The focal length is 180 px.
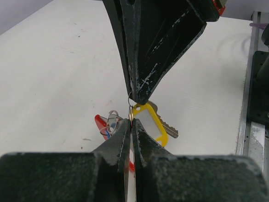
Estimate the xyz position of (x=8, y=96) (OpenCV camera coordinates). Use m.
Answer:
(-0.281, -0.010, 0.393)

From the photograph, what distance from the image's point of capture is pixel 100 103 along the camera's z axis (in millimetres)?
363

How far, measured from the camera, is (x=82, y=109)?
356 mm

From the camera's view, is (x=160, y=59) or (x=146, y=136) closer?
(x=146, y=136)

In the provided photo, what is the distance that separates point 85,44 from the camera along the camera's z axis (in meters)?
0.493

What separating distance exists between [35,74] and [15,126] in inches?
5.69

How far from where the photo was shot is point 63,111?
14.05 inches

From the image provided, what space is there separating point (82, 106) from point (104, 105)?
0.046 meters

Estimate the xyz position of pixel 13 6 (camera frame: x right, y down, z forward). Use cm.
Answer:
(-40.4, -31.6, 59.3)

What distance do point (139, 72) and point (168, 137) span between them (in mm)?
198

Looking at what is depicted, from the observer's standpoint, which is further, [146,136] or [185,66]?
[185,66]

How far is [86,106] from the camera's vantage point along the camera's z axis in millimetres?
361

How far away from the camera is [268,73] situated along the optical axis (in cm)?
32.4

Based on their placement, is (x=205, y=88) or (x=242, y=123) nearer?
(x=242, y=123)

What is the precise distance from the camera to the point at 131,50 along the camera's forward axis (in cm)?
12.4

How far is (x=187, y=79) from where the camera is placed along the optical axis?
1.265 ft

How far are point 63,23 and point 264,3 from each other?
60.8 cm
